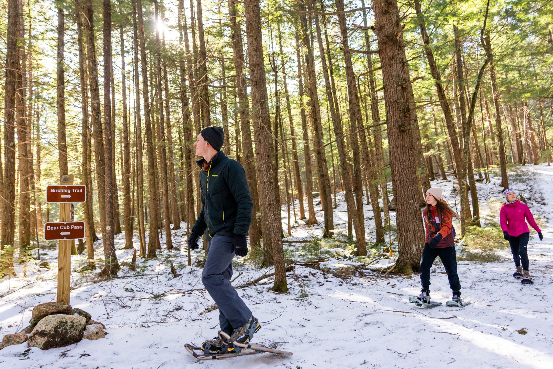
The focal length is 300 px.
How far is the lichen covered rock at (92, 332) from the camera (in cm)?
402.0
